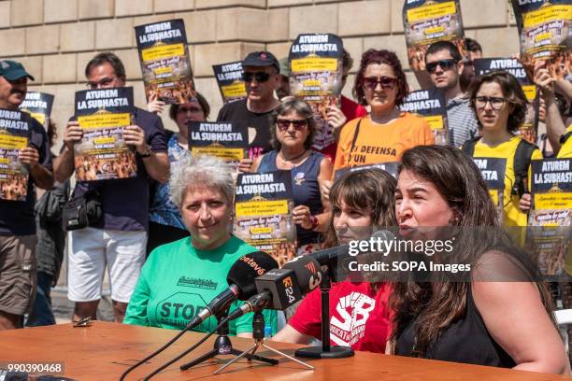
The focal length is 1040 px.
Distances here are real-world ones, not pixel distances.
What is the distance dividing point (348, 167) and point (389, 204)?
6.43 ft

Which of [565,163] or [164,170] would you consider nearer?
[565,163]

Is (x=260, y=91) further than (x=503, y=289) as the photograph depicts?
Yes

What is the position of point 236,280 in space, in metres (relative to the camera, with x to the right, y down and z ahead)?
(-0.14, 0.26, 3.03)

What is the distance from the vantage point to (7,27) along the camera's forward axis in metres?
14.8

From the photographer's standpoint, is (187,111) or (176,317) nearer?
(176,317)

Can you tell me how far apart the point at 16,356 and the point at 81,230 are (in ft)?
13.5

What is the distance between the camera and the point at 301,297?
290 centimetres

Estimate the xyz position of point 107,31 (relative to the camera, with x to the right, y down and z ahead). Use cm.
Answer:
(-231, -207, 1347)

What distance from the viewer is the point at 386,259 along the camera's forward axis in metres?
3.26

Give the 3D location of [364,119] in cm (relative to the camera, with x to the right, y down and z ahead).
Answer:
(49, -44, 648)

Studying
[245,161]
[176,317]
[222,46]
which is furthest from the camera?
[222,46]

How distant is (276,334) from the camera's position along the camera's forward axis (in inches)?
179

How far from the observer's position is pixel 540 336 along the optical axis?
10.2ft

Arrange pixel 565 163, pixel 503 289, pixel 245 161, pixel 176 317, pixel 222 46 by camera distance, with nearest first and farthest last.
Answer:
pixel 503 289, pixel 176 317, pixel 565 163, pixel 245 161, pixel 222 46

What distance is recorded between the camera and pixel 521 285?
10.5 feet

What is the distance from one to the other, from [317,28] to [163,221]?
178 inches

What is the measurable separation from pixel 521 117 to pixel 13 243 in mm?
3597

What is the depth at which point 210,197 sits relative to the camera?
16.3 ft

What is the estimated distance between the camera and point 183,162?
199 inches

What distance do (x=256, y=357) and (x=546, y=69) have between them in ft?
12.3

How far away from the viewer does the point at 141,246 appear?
7.40 m

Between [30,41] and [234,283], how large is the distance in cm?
1216
